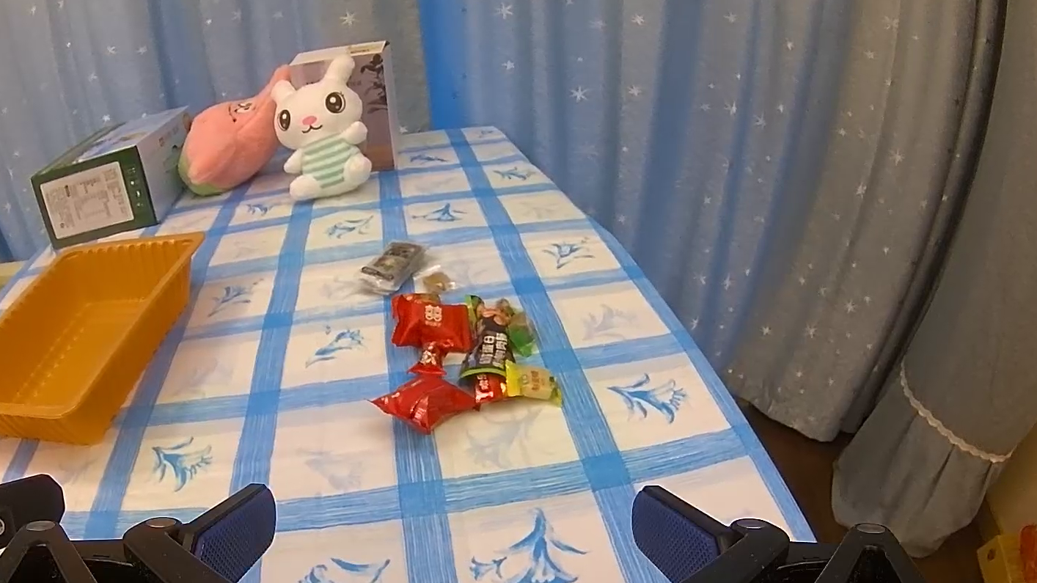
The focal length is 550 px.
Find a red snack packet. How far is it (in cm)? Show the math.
Position in the image: (424, 402)
Edge pixels: (412, 379), (436, 425)
Size in pixels = sqrt((436 - 412)^2 + (425 - 379)^2) = 52 px
Physical size ≈ 3.5 cm
Distance = focal length * physical size / size in pixels = 550 * 3.5 / 52 = 37.0 cm
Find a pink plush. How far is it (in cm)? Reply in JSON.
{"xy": [229, 144], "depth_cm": 71.4}
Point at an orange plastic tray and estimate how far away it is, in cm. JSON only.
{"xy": [58, 362], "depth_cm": 47.6}
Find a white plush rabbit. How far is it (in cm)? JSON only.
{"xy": [318, 117], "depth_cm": 64.7}
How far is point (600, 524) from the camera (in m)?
0.314
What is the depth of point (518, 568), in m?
0.296
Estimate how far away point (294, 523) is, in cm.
32.8
